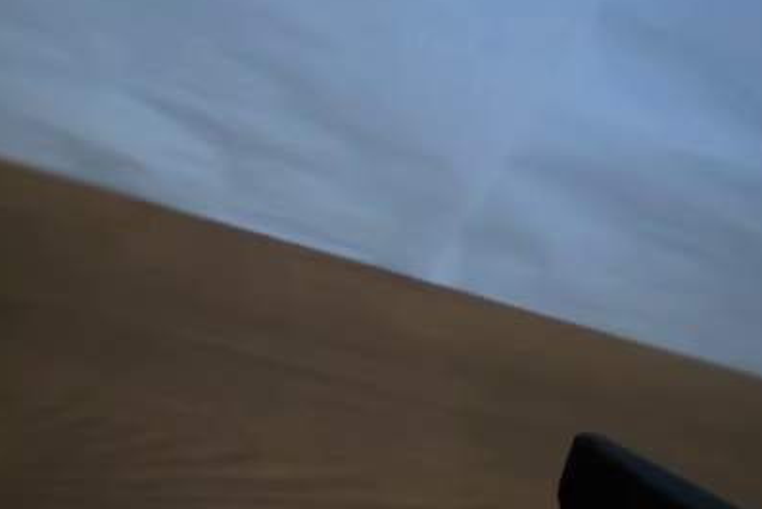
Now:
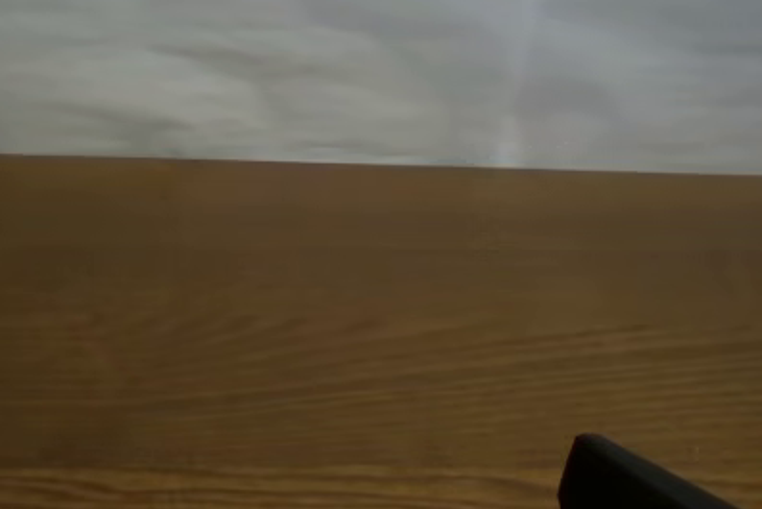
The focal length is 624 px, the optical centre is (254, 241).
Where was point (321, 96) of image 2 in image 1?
[282, 180]
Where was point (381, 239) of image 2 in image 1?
[291, 351]
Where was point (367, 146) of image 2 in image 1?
[315, 233]
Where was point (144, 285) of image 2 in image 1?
[55, 361]
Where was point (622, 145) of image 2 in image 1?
[547, 293]
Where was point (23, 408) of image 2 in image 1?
out of view
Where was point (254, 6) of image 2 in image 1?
[238, 85]
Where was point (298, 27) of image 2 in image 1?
[276, 115]
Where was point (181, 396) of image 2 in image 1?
out of view
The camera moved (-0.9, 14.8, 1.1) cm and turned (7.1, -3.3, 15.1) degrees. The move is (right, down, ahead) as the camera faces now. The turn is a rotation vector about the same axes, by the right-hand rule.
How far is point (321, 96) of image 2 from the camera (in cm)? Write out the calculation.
In image 1: (282, 180)
Lens distortion: small
With the camera's turn undone = (282, 180) rotated by (-7.1, 3.3, -15.1) degrees = (311, 247)
Parallax in y = 247 − 96 = 151 px
Pixels from centre = 247 − 241 = 6 px
Depth = (focal length × move down − pixels from centre × move ahead) ÷ parallax = (624 × 14.8 − 6 × 1.1) ÷ 151 = (9235.2 − 6.6) ÷ 151 = 9228.6 ÷ 151 = 61.1 cm
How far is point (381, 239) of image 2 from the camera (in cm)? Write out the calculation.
In image 1: (291, 351)
Lens distortion: small
With the camera's turn undone = (291, 351) rotated by (-7.1, 3.3, -15.1) degrees = (367, 414)
Parallax in y = 414 − 239 = 175 px
Pixels from centre = 414 − 241 = 173 px
Depth = (focal length × move down − pixels from centre × move ahead) ÷ parallax = (624 × 14.8 − 173 × 1.1) ÷ 175 = (9235.2 − 190.3) ÷ 175 = 9044.9 ÷ 175 = 51.7 cm
